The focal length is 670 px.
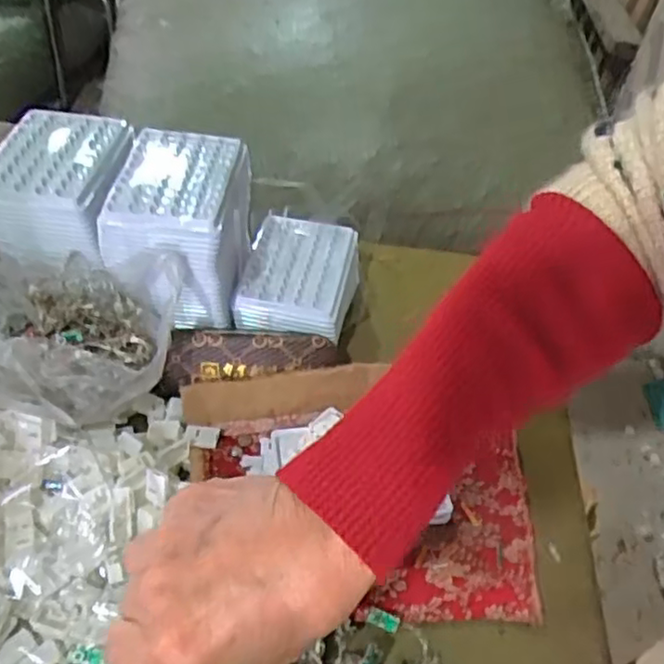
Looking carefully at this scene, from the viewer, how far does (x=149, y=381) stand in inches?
20.05

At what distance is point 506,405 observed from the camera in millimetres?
279

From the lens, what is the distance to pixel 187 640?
243mm

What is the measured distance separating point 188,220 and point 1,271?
0.146 m

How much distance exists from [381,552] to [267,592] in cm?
4.5

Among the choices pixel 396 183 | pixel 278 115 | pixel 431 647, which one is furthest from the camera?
pixel 396 183

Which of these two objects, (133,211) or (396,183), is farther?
(396,183)

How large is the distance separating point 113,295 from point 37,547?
7.26 inches

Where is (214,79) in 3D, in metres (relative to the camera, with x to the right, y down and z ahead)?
(-0.216, -0.467, 1.257)

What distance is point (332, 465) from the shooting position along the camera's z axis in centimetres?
26.9

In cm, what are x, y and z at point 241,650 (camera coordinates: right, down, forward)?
(-3.3, 11.8, 24.6)

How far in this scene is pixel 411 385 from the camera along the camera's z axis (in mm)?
281

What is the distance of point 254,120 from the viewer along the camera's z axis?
51.06 inches

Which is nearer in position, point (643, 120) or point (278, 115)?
point (643, 120)

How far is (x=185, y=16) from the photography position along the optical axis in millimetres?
1205

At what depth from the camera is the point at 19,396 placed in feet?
1.500

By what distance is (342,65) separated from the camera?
1.336 metres

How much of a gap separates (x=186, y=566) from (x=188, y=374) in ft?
0.989

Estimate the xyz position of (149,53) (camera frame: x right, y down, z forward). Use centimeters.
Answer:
(-33.1, -50.7, 124.1)

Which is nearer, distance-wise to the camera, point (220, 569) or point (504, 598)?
point (220, 569)

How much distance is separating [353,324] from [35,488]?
319mm

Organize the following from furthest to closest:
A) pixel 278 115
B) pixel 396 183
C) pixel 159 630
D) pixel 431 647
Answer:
1. pixel 396 183
2. pixel 278 115
3. pixel 431 647
4. pixel 159 630

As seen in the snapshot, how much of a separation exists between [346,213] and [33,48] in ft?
2.314
